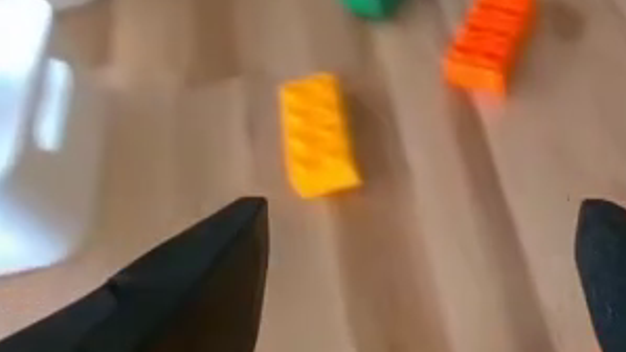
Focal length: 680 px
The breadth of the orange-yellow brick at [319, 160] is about 3.4 centimeters.
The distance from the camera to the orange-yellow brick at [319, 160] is 34.4 centimeters.
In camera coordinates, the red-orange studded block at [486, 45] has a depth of 36.2 centimeters.
